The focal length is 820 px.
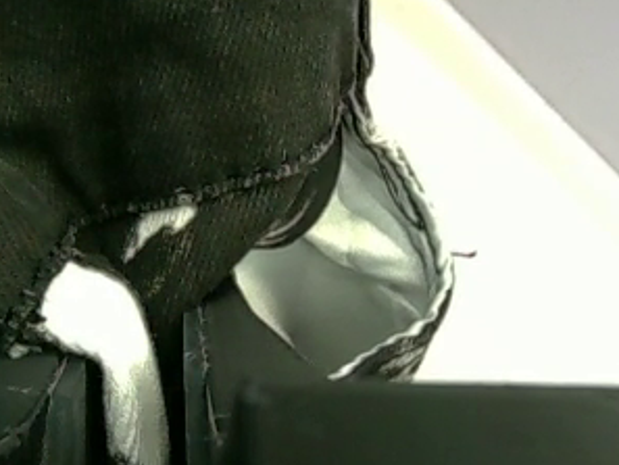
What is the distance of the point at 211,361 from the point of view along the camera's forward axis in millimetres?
91

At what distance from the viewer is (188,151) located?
0.337 ft

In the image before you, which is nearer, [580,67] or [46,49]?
[46,49]

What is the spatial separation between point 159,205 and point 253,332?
0.020m

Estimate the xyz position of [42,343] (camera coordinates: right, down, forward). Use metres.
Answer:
(-0.031, 0.013, 0.092)

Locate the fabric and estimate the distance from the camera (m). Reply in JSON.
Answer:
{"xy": [53, 61], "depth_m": 0.095}

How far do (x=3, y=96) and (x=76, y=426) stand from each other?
4.0 centimetres

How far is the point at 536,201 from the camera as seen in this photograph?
719mm

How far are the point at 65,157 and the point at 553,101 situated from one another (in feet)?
2.356

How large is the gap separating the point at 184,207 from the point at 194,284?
0.011 metres

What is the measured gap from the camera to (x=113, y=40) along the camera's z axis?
0.314 feet

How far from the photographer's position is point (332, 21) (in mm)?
111

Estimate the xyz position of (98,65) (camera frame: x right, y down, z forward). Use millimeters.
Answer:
(-26, -20, 97)

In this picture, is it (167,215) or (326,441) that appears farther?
(167,215)

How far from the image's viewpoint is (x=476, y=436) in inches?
1.36

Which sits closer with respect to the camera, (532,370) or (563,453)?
(563,453)

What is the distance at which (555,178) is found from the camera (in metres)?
0.737

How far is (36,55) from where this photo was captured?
94 mm
